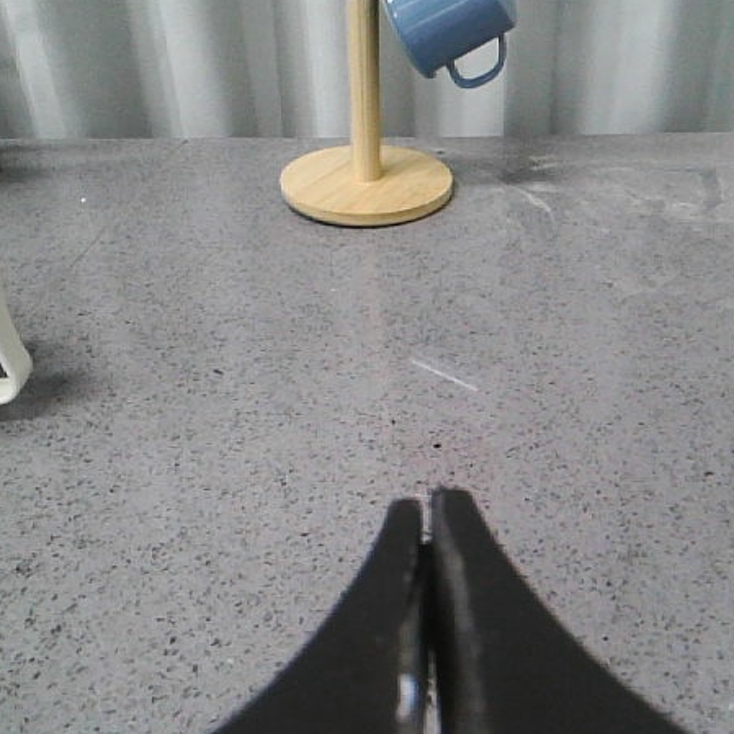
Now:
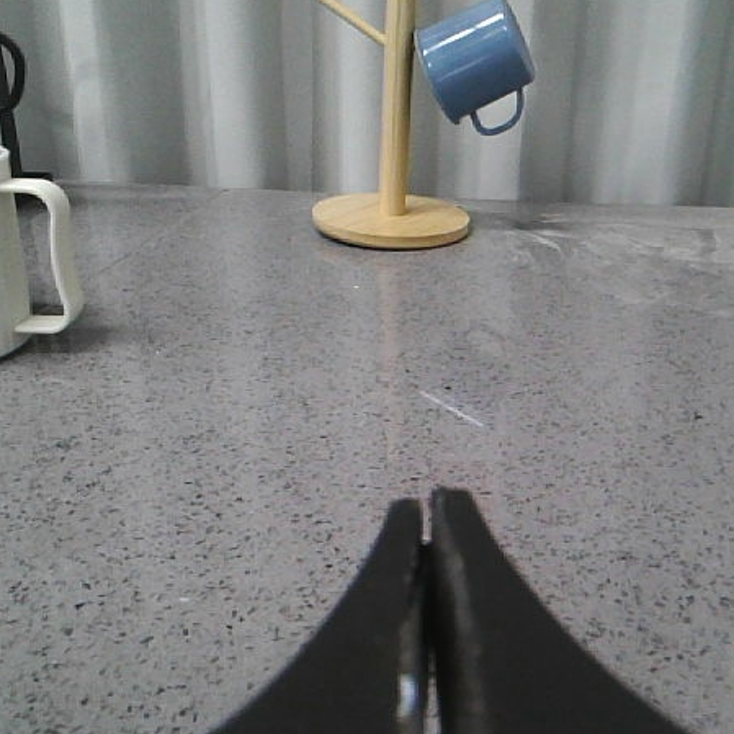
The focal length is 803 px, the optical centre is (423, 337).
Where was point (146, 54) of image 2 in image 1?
out of view
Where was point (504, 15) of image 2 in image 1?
out of view
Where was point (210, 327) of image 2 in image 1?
[175, 367]
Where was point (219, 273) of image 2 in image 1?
[183, 278]
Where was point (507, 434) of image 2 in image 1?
[503, 514]
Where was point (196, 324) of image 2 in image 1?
[161, 362]
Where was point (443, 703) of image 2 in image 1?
on the gripper
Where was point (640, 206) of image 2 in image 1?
[637, 137]
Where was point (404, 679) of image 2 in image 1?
on the gripper
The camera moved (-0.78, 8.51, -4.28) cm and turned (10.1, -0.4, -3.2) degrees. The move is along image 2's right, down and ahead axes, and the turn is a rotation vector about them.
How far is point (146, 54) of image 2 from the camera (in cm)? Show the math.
Match in image 1: out of view, so can't triangulate
Depth by eye: about 75.8 cm
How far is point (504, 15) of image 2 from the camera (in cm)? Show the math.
Match in image 1: out of view, so can't triangulate
Depth by eye: about 55.5 cm
